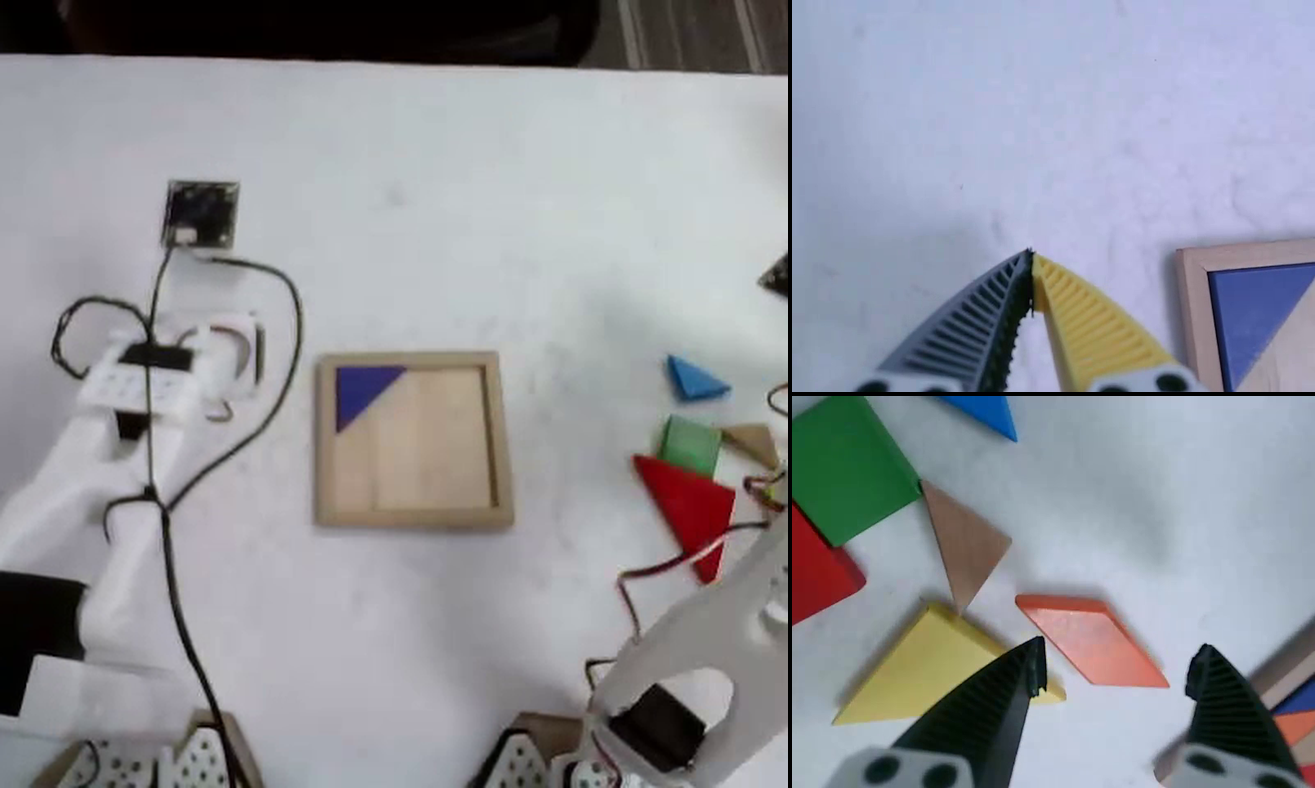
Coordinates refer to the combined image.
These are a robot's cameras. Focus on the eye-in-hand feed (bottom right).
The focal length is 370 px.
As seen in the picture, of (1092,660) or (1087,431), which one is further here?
(1092,660)

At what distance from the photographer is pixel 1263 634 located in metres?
0.18

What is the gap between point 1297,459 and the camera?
0.468ft

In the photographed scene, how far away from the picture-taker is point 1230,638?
0.582 ft

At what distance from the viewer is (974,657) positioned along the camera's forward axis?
0.494 ft

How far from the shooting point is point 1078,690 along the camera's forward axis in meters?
0.17

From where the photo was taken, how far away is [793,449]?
0.355 feet

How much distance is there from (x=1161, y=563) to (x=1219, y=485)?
36 mm

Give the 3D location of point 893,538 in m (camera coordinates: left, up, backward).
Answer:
(0.060, 0.019, -0.132)

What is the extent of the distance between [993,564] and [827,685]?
0.09 meters

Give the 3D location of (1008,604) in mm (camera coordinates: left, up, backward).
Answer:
(21, -5, -145)

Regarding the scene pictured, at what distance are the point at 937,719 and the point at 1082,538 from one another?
81mm

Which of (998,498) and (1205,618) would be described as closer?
(998,498)

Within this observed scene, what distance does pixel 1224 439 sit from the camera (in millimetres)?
133

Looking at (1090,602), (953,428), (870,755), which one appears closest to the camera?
(870,755)

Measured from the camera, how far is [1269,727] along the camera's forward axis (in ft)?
0.29

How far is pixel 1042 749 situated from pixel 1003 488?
128mm
